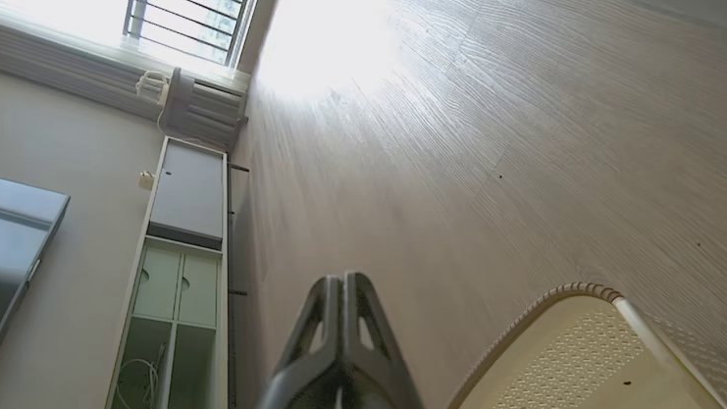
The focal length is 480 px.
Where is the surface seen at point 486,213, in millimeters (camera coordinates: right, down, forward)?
(194, 14, 776)

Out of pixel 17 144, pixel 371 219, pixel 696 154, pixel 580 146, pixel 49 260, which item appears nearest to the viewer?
pixel 696 154

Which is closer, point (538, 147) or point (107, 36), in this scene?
point (538, 147)

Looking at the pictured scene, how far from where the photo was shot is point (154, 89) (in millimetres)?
3110

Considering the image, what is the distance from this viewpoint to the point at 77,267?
1989 mm

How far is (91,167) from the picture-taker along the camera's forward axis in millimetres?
2628

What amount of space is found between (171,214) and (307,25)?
1070 mm

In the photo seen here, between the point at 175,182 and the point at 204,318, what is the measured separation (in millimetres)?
859

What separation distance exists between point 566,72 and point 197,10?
3.397 m

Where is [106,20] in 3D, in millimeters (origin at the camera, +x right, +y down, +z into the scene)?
(-1884, -1355, 3420)

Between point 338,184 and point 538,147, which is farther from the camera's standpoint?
point 338,184

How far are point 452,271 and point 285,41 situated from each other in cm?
217.6

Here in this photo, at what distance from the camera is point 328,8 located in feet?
6.485

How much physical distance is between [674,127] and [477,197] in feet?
1.048

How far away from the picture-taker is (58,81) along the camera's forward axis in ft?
10.624

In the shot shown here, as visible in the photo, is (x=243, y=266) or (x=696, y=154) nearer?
(x=696, y=154)

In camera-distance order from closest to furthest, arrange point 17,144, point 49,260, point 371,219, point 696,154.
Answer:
point 696,154 → point 371,219 → point 49,260 → point 17,144

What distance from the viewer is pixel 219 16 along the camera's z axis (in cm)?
351.2

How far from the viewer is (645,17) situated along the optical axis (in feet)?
1.940

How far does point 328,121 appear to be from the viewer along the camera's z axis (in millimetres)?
1632

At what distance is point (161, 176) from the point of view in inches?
88.42

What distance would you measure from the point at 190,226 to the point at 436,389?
149.8 cm

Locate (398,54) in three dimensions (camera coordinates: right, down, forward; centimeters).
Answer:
(8.9, -38.2, 123.3)
